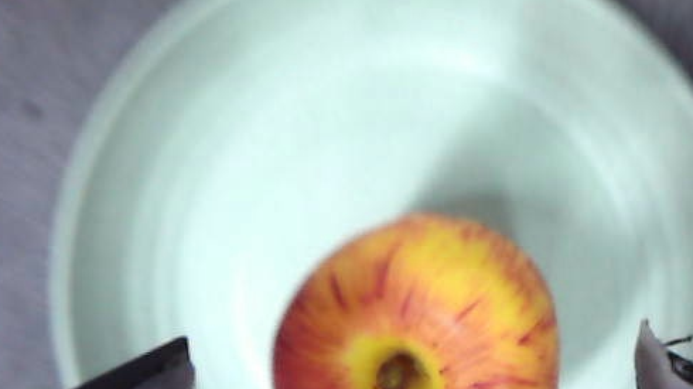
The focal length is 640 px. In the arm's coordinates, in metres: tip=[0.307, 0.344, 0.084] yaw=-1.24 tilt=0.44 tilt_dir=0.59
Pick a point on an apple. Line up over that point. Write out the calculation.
Apple: at (417, 348)
Where the gripper would land: (420, 355)
Error right in the picture ≈ 0.001 m
Error up in the picture ≈ 0.002 m
Picture right, in the arm's axes = (cos(yaw), sin(yaw)) = (cos(-1.24), sin(-1.24)) = (0.325, -0.946)
Picture up, in the arm's axes = (-sin(yaw), cos(yaw)) = (0.946, 0.325)
Move = error right × picture right + error up × picture up = 0.001 × (0.325, -0.946) + 0.002 × (0.946, 0.325) = (0.002, 0.000) m
Goal = tip + move = (0.307, 0.344) + (0.002, 0.000) = (0.309, 0.344) m
Length of the move = √(0.002² + 0.000²) = 0.002 m
Lined up to begin with (within 0.02 m)? 0.002 < 0.02, so yes
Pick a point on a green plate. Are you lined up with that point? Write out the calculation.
Green plate: at (361, 78)
Where the gripper would land: (420, 355)
Error right in the picture ≈ -0.027 m
Error up in the picture ≈ 0.077 m
Picture right, in the arm's axes = (cos(yaw), sin(yaw)) = (cos(-1.24), sin(-1.24)) = (0.325, -0.946)
Picture up, in the arm's axes = (-sin(yaw), cos(yaw)) = (0.946, 0.325)
Move = error right × picture right + error up × picture up = -0.027 × (0.325, -0.946) + 0.077 × (0.946, 0.325) = (0.064, 0.051) m
Goal = tip + move = (0.307, 0.344) + (0.064, 0.051) = (0.371, 0.395) m
Length of the move = √(0.064² + 0.051²) = 0.082 m
Lined up (within 0.02 m)? 0.082 ≥ 0.02, so no
